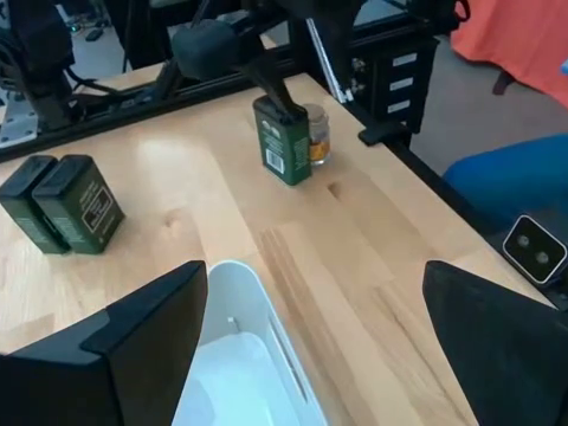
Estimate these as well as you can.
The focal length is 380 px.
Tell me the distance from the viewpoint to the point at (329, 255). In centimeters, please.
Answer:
34.3
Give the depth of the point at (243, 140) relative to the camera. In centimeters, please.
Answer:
48.3
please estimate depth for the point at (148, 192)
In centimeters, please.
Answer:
42.9
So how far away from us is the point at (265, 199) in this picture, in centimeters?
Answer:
40.2
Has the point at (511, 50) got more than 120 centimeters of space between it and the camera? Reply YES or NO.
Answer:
YES
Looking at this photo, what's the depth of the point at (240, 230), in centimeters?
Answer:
37.5
